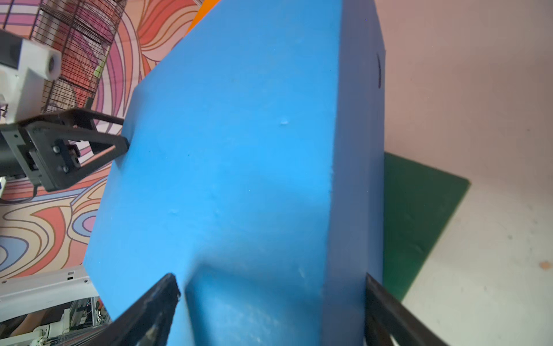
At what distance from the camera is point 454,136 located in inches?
9.12

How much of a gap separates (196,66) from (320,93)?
0.119m

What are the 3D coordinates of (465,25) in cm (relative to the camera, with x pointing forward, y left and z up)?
(25.3, -25.7, 17.9)

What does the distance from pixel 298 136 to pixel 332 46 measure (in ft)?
0.112

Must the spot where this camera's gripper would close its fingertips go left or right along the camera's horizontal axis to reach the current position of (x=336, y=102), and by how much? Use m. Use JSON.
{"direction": "right", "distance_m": 0.023}

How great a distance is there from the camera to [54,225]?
0.599 meters

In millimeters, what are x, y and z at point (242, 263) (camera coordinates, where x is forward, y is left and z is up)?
(80, 11, -35)

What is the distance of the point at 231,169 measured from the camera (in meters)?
0.096

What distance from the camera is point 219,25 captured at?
0.461ft

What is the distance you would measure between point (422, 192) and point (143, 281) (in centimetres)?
29.8

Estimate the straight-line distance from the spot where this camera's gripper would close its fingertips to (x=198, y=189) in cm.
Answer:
6.2

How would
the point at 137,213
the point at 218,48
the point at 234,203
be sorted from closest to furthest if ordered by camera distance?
the point at 234,203 → the point at 218,48 → the point at 137,213

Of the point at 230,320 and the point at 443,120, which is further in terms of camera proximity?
the point at 443,120

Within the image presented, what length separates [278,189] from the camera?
76 mm

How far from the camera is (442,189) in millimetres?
226

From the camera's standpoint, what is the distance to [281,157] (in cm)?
7.8

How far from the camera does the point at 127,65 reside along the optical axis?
0.606 metres

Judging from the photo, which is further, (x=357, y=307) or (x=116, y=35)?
(x=116, y=35)

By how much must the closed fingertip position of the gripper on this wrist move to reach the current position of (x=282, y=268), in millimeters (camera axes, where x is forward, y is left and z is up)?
(-27, -4, 19)

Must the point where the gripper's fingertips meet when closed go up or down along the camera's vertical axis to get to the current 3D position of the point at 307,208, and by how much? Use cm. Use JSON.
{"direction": "up", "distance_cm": 3.9}

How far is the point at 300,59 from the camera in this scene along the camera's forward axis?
82mm

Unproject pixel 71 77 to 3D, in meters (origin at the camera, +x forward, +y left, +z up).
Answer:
(0.520, 0.531, 0.240)

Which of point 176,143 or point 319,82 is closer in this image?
point 319,82

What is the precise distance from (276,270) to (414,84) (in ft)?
1.059

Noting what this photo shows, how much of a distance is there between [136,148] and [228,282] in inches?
7.87

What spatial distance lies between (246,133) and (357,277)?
7.6 centimetres

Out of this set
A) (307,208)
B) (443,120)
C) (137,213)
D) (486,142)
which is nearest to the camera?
(307,208)
